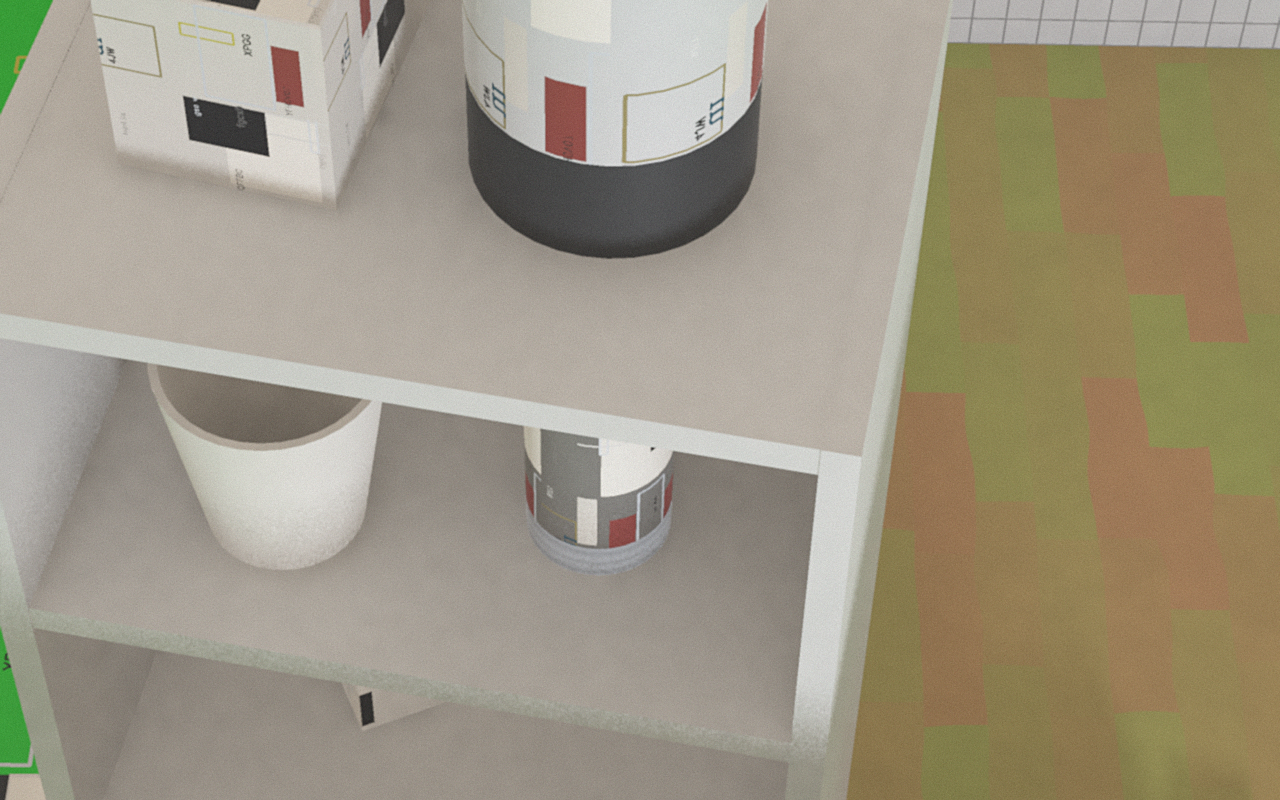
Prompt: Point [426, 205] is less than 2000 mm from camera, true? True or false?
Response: true

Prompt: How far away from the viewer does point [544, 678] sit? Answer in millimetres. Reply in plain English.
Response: Around 983 mm.

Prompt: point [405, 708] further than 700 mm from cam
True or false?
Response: true

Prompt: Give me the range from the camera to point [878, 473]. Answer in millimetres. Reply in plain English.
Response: It's 1040 mm away.

